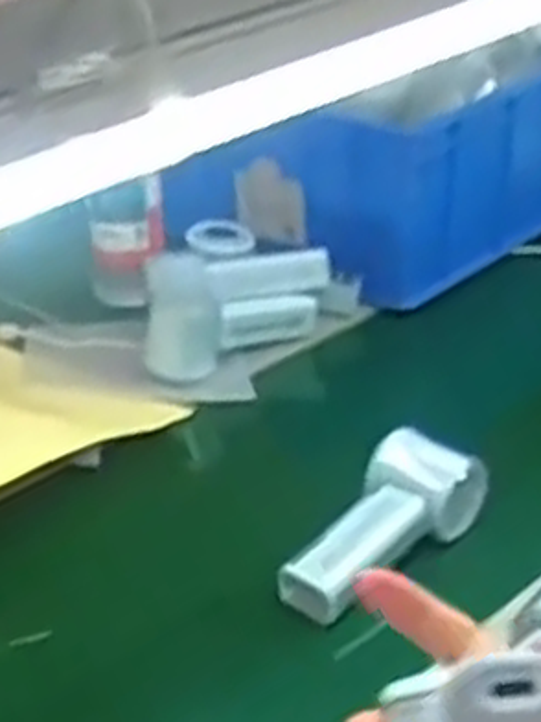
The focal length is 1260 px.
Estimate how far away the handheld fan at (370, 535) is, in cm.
76.7
